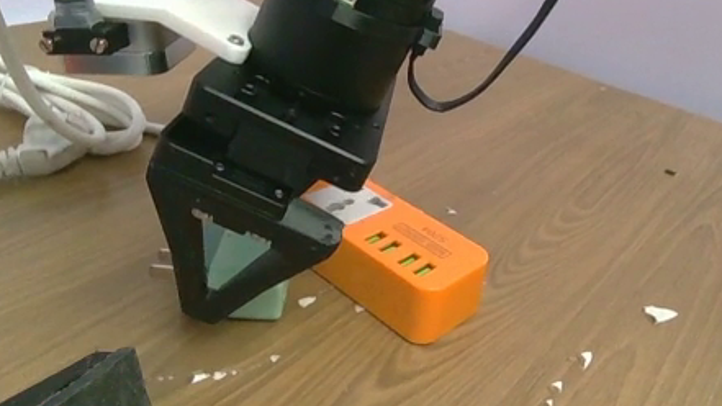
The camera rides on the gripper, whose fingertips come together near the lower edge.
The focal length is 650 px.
Exercise: find the lateral displacement from the fingertips to the orange power strip located at (x=401, y=266). I need it in millimetres. A rough figure will do.
Answer: 16 mm left to line up with the orange power strip located at (x=401, y=266).
how far forward along the tool axis is the orange power strip located at (x=401, y=266) relative to the finger tips
I need it in millimetres. A rough figure will do.
Answer: Roughly 170 mm ahead of the tips.
